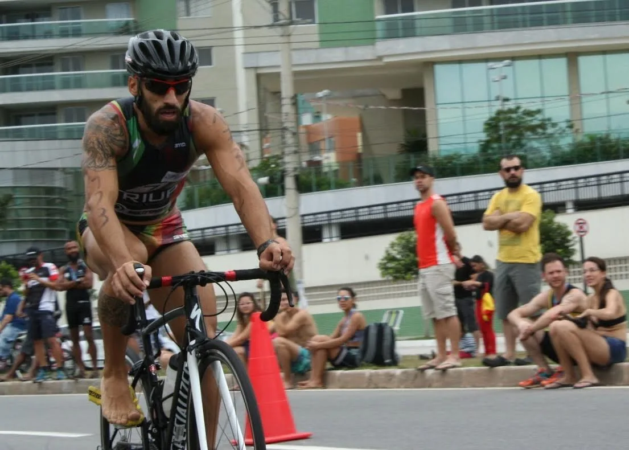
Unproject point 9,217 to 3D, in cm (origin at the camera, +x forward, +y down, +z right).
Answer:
(5075, -35, -1396)

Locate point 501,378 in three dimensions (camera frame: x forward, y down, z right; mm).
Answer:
(10773, 1493, 1822)

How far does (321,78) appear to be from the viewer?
44219mm

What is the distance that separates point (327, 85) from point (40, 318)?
101 ft

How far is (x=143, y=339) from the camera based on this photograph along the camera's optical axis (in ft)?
16.4

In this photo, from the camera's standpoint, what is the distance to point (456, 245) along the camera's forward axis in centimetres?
1119

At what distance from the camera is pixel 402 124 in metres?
47.6

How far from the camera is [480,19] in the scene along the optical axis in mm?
41719

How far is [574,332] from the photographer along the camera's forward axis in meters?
9.77

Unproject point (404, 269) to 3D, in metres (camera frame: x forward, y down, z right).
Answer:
(29.62, 1.18, 2.41)

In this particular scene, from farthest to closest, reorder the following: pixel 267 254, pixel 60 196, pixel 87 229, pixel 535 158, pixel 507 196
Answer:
pixel 60 196
pixel 535 158
pixel 507 196
pixel 87 229
pixel 267 254

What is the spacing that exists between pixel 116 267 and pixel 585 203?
112 feet

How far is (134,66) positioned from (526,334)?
6.37 metres

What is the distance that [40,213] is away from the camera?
51344 mm

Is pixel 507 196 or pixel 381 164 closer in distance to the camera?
pixel 507 196

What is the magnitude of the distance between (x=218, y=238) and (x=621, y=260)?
1639cm

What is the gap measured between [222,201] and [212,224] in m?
1.03

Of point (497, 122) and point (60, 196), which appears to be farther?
point (60, 196)

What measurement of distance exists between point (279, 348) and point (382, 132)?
3604 centimetres

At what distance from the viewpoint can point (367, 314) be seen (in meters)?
24.7

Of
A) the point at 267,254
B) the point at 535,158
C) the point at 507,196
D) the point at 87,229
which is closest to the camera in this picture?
the point at 267,254

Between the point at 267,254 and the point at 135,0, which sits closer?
the point at 267,254

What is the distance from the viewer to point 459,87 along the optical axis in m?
42.3
